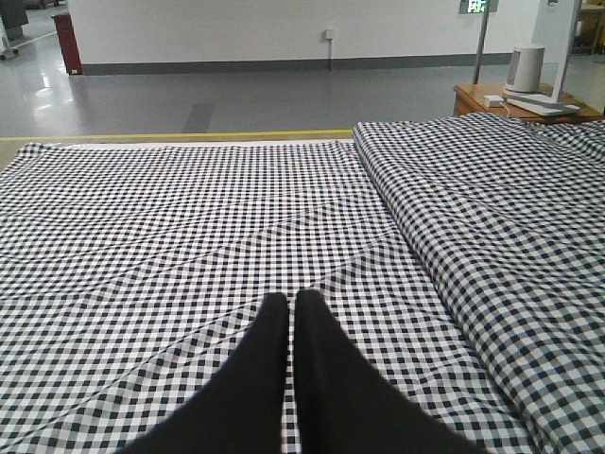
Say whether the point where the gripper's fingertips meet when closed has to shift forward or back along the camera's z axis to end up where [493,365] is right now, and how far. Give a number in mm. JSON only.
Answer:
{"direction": "forward", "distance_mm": 511}

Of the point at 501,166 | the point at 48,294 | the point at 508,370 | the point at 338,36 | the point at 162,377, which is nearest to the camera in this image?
the point at 508,370

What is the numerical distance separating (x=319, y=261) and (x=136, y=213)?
0.481 metres

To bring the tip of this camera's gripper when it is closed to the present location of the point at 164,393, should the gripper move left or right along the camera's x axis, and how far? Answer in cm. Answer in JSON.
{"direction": "left", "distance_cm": 17.5}

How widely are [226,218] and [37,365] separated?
1.617 feet

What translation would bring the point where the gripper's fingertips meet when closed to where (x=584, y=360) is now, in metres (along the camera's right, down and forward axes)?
(0.350, 0.153, 0.446)

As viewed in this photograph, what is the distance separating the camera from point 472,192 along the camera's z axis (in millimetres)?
1006

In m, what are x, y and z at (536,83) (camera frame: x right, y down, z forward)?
(0.985, -0.505, 1.907)

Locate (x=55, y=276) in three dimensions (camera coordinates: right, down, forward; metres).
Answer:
(-0.455, 0.131, 0.901)

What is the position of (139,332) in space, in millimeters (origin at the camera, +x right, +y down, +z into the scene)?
(-247, 200, 757)

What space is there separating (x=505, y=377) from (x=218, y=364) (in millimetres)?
389

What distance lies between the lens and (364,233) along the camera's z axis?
100.9 cm

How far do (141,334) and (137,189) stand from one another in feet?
1.866

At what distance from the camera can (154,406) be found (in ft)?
2.065

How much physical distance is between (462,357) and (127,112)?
3.644m

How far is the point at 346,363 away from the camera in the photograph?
8.3cm

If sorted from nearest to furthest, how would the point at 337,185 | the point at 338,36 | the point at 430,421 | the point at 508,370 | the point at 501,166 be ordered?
the point at 430,421
the point at 508,370
the point at 501,166
the point at 337,185
the point at 338,36

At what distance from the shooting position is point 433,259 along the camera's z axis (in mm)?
838

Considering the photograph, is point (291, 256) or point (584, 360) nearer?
point (584, 360)

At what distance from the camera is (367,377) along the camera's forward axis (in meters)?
0.079

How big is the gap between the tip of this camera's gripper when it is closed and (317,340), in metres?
0.030

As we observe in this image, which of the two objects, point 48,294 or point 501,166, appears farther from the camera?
point 501,166

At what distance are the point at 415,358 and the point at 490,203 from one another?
40.7cm

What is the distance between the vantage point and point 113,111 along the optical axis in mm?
3852

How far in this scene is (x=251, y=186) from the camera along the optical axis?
123.5 cm

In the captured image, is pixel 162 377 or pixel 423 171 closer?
pixel 162 377

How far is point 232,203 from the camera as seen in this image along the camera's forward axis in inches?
45.22
